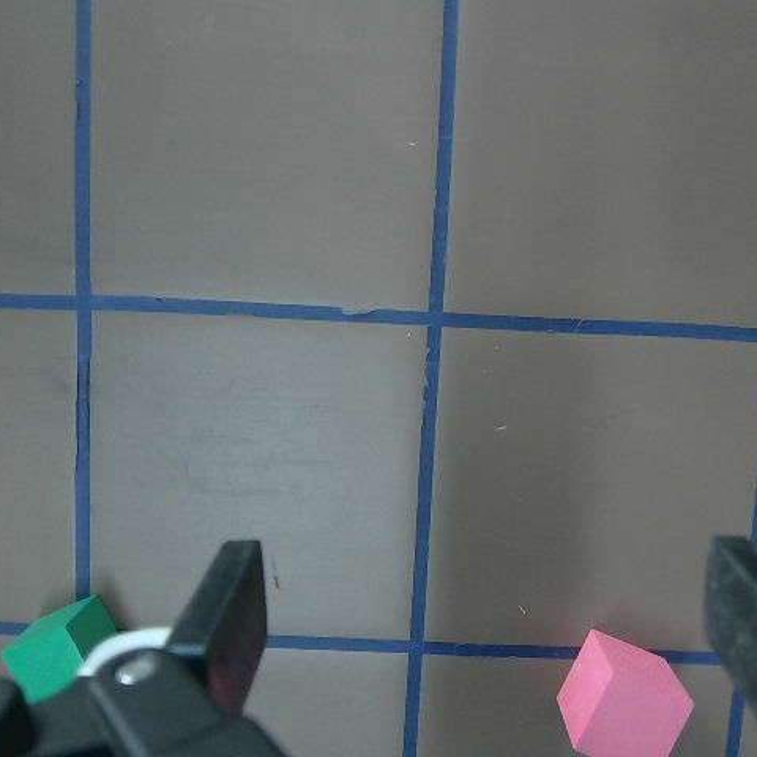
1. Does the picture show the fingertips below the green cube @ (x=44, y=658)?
No.
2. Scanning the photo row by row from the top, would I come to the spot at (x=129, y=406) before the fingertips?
Yes.
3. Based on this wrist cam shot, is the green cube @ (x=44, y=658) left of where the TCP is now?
Yes.
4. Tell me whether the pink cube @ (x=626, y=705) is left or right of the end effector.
Right.
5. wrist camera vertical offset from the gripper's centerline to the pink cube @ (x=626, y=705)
Down 23.4cm.
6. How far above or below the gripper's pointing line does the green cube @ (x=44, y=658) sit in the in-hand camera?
Down 20.3cm.
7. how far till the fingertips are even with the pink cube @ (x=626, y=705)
27.4cm.
